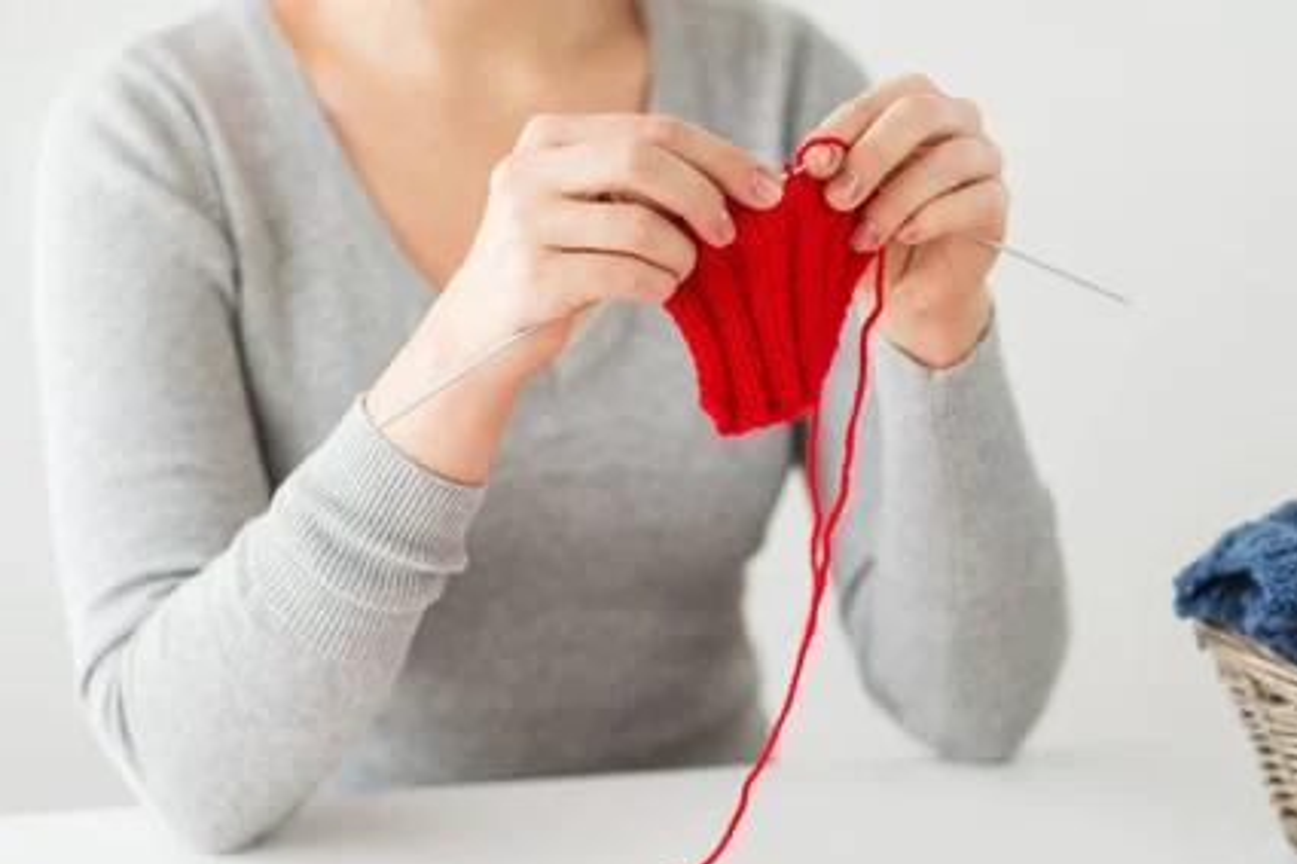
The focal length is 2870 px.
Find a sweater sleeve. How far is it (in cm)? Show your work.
Location: (193, 499)
Endpoints: (90, 83), (291, 810)
Size in the image = sqrt((291 - 90)^2 + (810 - 83)^2) = 754 px
True size: about 33.9 cm
Depth = focal length * true size / size in the image = 2870 * 33.9 / 754 = 129.0 cm
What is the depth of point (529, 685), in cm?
149.4
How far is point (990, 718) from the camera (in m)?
1.425
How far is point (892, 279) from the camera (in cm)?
130.1
